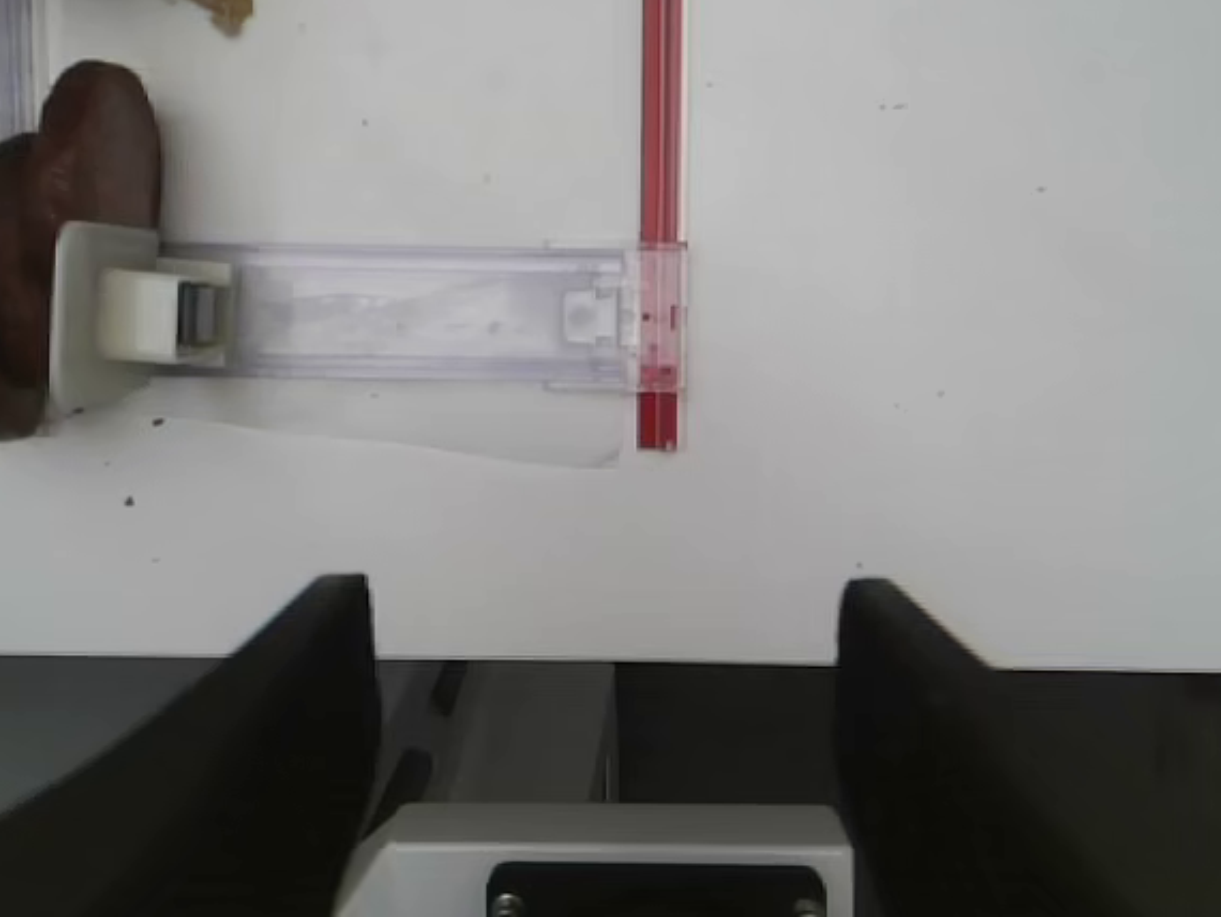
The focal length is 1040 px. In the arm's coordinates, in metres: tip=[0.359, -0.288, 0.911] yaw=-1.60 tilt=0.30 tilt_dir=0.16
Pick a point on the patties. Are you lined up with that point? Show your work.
Patties: at (5, 253)
Spot straight below the gripper: (635, 447)
Error right in the image ≈ -0.128 m
Error up in the image ≈ 0.047 m
Image right, in the arm's axes = (cos(yaw), sin(yaw)) = (cos(-1.60), sin(-1.60)) = (-0.029, -1.000)
Image up, in the arm's axes = (-sin(yaw), cos(yaw)) = (1.000, -0.029)
Move = error right × image right + error up × image up = -0.128 × (-0.029, -1.000) + 0.047 × (1.000, -0.029) = (0.051, 0.127) m
New position = tip + move = (0.359, -0.288) + (0.051, 0.127) = (0.410, -0.161) m
Distance to move = √(0.051² + 0.127²) = 0.137 m
Lined up (within 0.02 m)? 0.137 ≥ 0.02, so no
